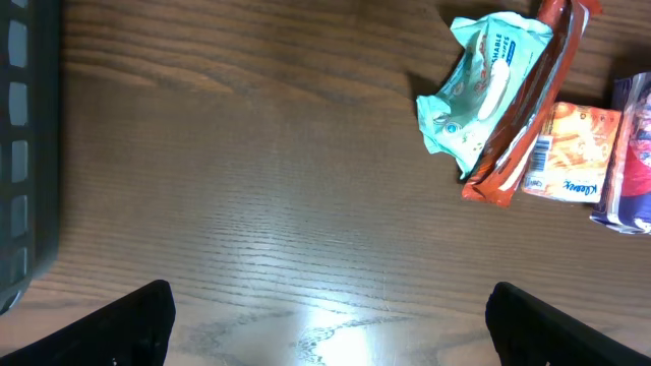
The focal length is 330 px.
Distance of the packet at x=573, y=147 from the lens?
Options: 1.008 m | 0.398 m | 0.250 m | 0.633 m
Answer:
0.250 m
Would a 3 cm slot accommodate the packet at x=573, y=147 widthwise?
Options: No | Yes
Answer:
No
